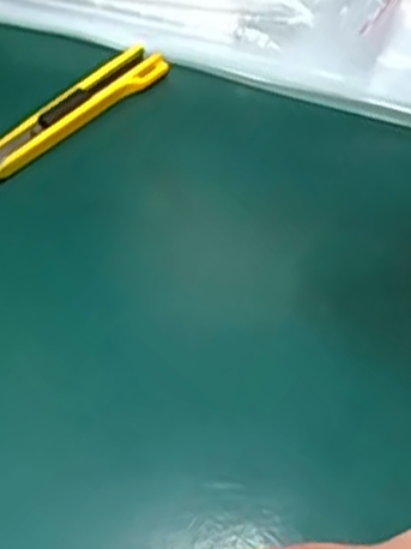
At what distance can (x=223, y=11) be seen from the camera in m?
0.49

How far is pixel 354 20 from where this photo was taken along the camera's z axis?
1.560ft

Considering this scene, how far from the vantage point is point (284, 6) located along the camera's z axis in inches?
18.76

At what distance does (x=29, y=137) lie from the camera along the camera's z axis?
44.8cm

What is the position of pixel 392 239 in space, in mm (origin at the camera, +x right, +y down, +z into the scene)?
(86, -16, 413)

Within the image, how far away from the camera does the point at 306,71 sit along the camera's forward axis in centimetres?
47.0

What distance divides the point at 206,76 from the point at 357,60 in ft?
0.26

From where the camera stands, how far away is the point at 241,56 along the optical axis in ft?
1.57

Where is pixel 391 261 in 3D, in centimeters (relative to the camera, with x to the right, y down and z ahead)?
(8.3, -0.6, 40.3)

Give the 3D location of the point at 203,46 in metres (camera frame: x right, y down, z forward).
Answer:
(-0.001, -0.119, 0.486)

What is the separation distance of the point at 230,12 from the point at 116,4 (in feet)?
0.20

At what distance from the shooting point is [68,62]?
496mm

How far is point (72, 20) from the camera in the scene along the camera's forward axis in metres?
0.50

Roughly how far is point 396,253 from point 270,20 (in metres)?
0.15

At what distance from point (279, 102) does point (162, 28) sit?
0.249 ft

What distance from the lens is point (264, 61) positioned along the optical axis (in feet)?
1.56
